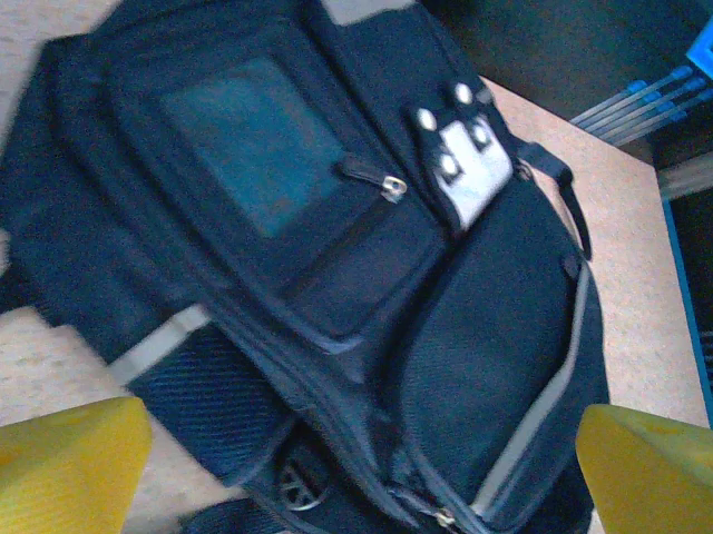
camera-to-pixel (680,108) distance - 55.7 cm
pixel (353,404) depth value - 22.1 cm
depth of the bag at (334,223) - 22.7 cm
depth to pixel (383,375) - 22.9 cm
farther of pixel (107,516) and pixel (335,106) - pixel (335,106)
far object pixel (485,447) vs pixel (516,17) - pixel (516,17)
